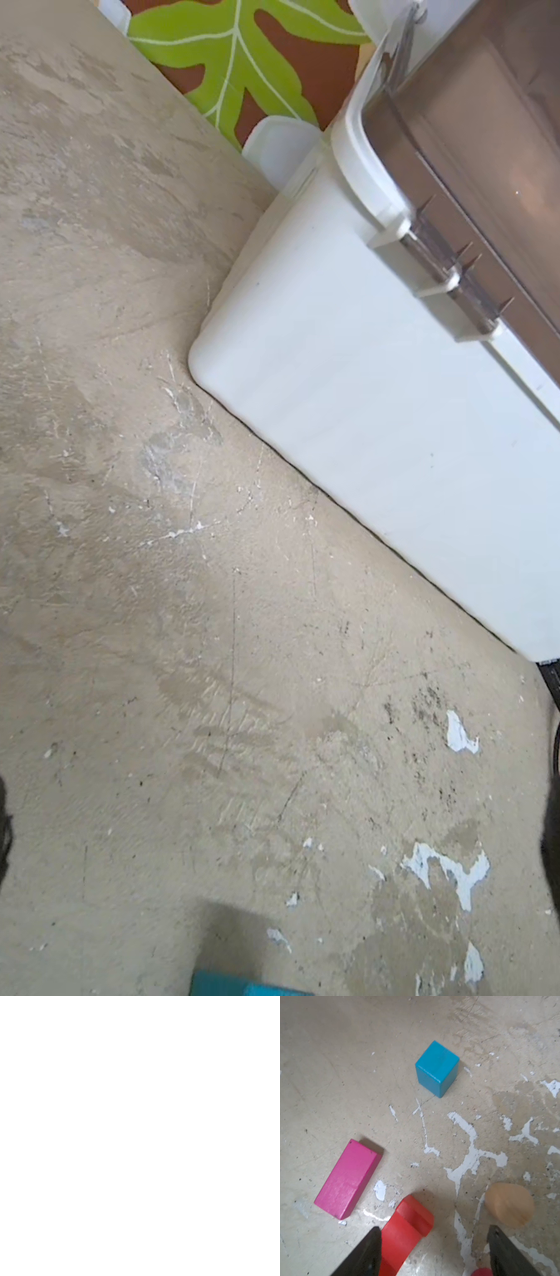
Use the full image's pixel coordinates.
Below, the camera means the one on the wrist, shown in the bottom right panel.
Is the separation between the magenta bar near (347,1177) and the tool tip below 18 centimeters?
Yes.

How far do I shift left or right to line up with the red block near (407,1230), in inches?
Probably 0.7 inches to the left.

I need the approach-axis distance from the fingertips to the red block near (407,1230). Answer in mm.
Estimated 22 millimeters.

